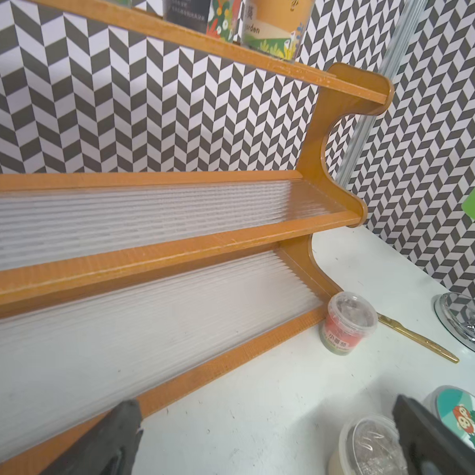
Straight-line range from the fingertips to the red-labelled seed container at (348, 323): 293 mm.
